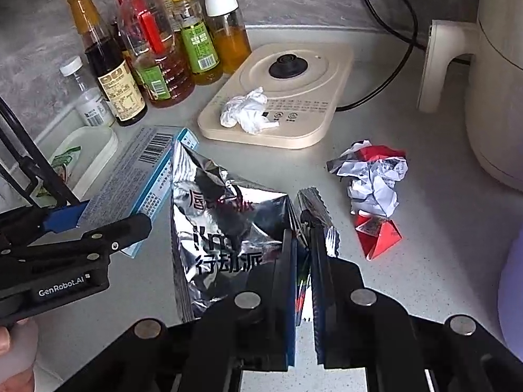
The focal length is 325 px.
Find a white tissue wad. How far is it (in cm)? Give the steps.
Pixel: (246, 110)
Opposite edges: (220, 124), (265, 108)
Span in pixels = sqrt((265 - 220)**2 + (124 - 108)**2) = 48 px
Physical span ~ 5.5 cm
Distance from the camera = focal length * physical span / span in pixels = 325 * 5.5 / 48 = 37.2 cm
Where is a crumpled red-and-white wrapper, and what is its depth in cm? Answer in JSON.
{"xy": [373, 181], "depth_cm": 27.6}
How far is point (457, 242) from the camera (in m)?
0.258
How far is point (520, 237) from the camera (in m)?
0.198
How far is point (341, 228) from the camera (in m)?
0.291
